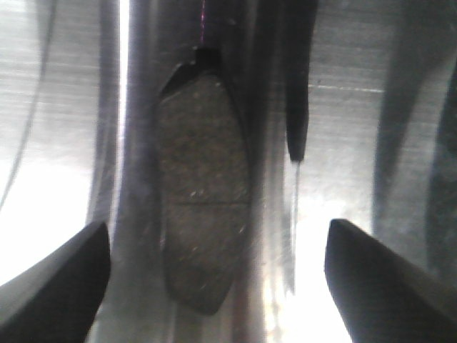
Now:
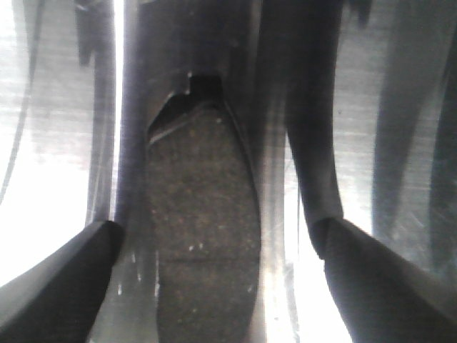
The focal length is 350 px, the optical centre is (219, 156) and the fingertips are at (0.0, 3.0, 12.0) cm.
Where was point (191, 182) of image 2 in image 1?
[194, 137]
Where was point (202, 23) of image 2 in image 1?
[205, 6]
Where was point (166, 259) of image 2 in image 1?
[171, 203]
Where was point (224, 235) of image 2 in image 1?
[220, 182]
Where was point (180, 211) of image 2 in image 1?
[184, 162]
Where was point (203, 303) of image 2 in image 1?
[202, 242]
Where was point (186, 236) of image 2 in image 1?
[189, 183]
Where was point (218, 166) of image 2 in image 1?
[217, 123]
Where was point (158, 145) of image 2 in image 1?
[168, 105]
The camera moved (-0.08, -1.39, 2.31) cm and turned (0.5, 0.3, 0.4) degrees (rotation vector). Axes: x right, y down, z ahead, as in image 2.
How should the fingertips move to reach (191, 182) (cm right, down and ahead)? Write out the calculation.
Same point in image 1: (194, 137)
Lens distortion: small
Without the rotation = (194, 137) rotated by (-0.5, -0.3, -0.4) degrees = (192, 140)
Shift in y = 140 - 182 = -42 px
Pixels from centre = 140 - 156 = -16 px
Depth = (focal length × move down - pixels from centre × move ahead) / shift = (350 × (-1.39) - (-16) × 2.31) / (-42) = (-486.5 - (-36.96)) / (-42) = -449.54 / (-42) = 10.7 cm
Right of the camera = (x - centre x) × depth / focal length = (191 - 219) × 10.7 / 350 = -0.9 cm
Down from the camera = (y - centre y) × depth / focal length = (182 - 156) × 10.7 / 350 = 0.8 cm
Offset = (right, down, depth) - fingertips = (-0.9, 0.8, 10.7) - (0.0, 3.0, 12.0) = (-0.9, -2.2, -1.3) cm
Is that point where the fingertips would close? no
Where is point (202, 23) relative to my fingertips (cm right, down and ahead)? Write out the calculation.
Same point in image 1: (205, 6)
Lens distortion: small
Without the rotation = (205, 6) rotated by (-0.5, -0.3, -0.4) degrees = (202, 10)
Shift in y = 10 - 23 = -13 px
Pixels from centre = 10 - 156 = -146 px
Depth = (focal length × move down - pixels from centre × move ahead) / shift = (350 × (-1.39) - (-146) × 2.31) / (-13) = (-486.5 - (-337.26)) / (-13) = -149.24 / (-13) = 11.5 cm
Right of the camera = (x - centre x) × depth / focal length = (202 - 219) × 11.5 / 350 = -0.6 cm
Down from the camera = (y - centre y) × depth / focal length = (23 - 156) × 11.5 / 350 = -4.4 cm
Offset = (right, down, depth) - fingertips = (-0.6, -4.4, 11.5) - (0.0, 3.0, 12.0) = (-0.6, -7.4, -0.5) cm
Is that point where the fingertips would close? no
